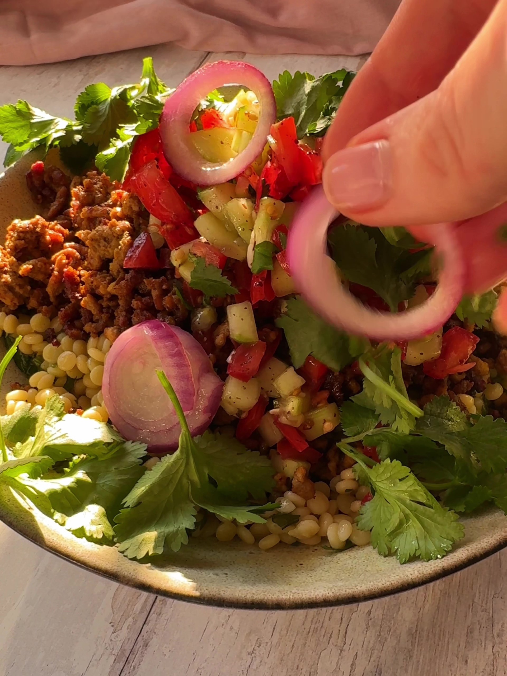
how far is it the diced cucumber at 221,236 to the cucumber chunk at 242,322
25 mm
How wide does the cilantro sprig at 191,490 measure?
44 mm
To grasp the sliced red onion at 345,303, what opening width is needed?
44 mm
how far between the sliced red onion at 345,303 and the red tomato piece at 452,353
41 mm
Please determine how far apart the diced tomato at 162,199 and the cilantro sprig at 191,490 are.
85 mm
